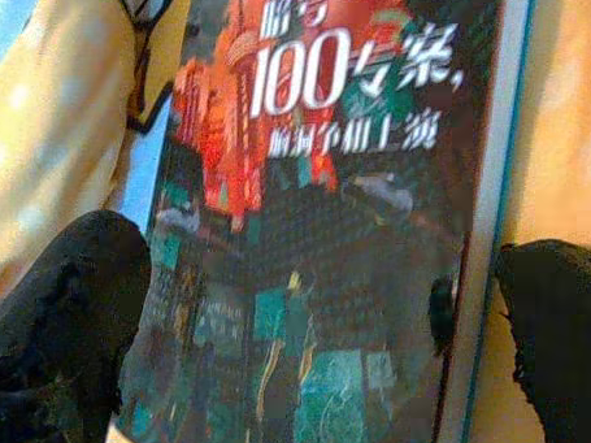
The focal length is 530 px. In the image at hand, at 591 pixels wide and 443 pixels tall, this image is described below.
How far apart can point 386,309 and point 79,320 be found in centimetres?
7.5

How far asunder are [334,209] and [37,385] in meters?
0.095

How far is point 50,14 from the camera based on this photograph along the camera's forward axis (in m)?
0.210

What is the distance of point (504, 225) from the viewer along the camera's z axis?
0.387 feet

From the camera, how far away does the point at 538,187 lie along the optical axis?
4.42 inches

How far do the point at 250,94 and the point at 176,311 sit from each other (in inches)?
3.23

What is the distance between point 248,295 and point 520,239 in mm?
83

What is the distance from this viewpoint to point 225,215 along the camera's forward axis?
18.1 cm

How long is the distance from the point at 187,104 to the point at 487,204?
13.5 cm

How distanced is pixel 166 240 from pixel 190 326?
0.038 m

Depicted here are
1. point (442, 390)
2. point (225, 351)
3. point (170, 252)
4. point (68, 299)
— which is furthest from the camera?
point (170, 252)

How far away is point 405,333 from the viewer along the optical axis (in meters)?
0.121

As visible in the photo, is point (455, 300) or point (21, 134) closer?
point (455, 300)

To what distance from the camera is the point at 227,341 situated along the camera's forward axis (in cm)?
16.8

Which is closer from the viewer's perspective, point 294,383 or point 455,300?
point 455,300

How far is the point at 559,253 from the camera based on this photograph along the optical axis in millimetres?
86

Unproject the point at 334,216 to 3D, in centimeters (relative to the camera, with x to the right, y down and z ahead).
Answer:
(1.0, -0.1, 14.4)

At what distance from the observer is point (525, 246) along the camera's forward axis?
9.6cm

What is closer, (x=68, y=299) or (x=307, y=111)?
(x=68, y=299)

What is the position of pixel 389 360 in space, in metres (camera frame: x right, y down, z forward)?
(0.021, 0.032, 0.123)

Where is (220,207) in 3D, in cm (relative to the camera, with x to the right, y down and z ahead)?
(-2.6, -0.5, 18.5)

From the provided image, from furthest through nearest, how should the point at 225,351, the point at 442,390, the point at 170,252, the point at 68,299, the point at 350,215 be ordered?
the point at 170,252 > the point at 225,351 > the point at 350,215 > the point at 442,390 > the point at 68,299

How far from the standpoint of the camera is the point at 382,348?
0.409 ft
